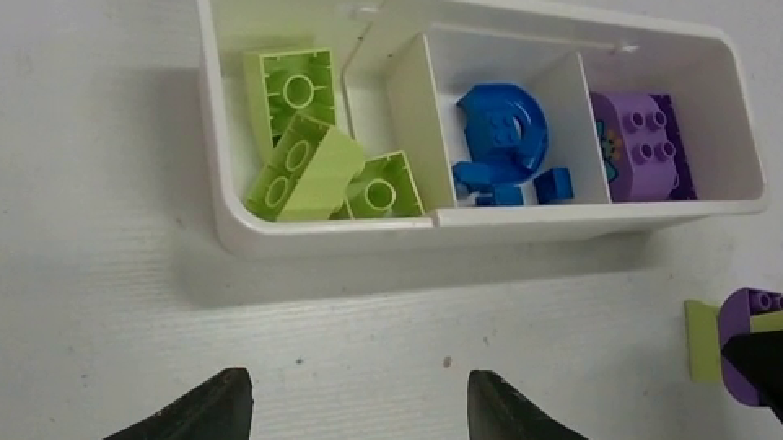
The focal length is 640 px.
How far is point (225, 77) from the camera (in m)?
0.27
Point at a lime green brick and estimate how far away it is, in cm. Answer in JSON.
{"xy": [288, 83], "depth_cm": 25.7}
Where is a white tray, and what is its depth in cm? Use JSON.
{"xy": [412, 43], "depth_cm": 27.3}
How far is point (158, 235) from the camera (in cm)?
24.8
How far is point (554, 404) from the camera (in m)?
0.32
